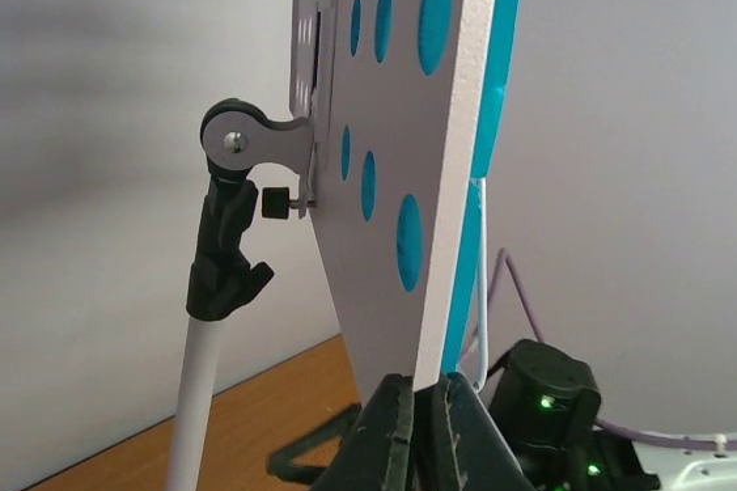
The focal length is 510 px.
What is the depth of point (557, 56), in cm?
82.4
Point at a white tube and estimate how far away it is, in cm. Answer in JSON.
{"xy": [190, 413], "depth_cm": 30.1}
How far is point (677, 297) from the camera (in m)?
0.770
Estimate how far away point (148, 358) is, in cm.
67.3
